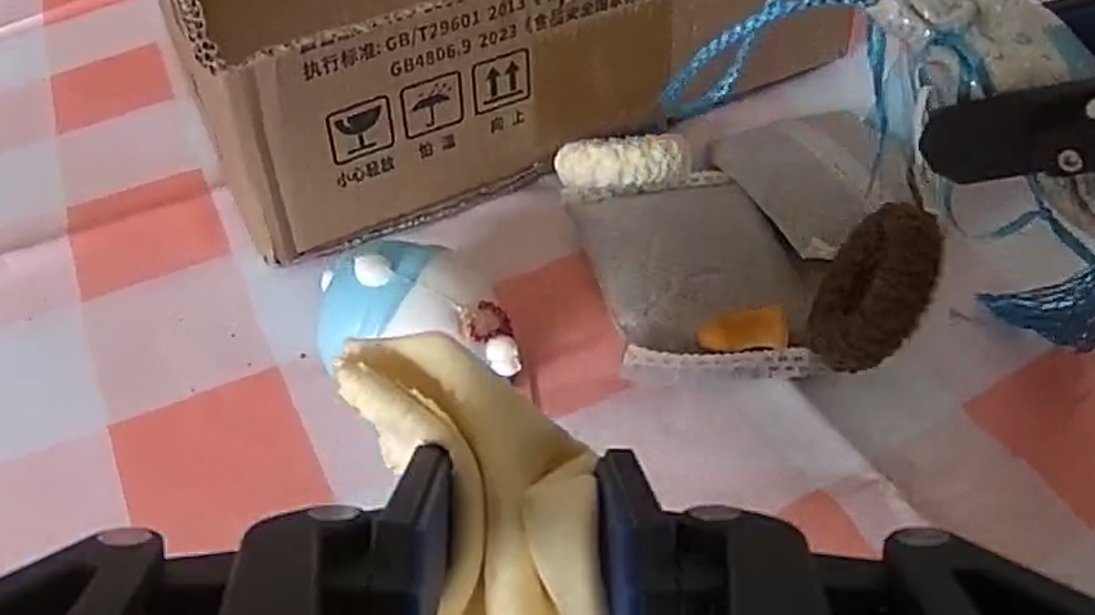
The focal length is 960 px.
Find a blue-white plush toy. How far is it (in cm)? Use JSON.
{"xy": [391, 287], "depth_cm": 23.3}
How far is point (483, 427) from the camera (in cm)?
14.5
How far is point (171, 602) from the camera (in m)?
0.09
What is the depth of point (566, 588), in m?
0.13
